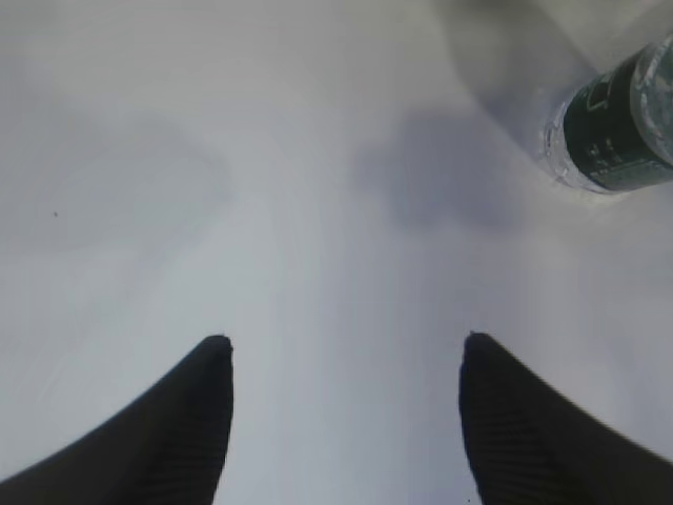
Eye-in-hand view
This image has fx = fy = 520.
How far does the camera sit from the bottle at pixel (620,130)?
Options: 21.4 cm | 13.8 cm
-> 21.4 cm
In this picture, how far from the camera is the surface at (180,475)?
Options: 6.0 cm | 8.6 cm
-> 8.6 cm
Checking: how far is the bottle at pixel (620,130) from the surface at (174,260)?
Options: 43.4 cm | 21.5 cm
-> 21.5 cm
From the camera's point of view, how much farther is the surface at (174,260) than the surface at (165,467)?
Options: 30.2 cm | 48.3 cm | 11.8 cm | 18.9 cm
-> 18.9 cm
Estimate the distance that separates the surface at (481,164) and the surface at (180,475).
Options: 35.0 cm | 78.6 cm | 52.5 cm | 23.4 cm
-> 23.4 cm
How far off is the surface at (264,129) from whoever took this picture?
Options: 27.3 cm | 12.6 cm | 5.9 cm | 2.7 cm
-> 27.3 cm
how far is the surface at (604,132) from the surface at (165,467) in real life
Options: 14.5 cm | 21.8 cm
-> 21.8 cm
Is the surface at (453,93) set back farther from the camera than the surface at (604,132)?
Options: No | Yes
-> Yes
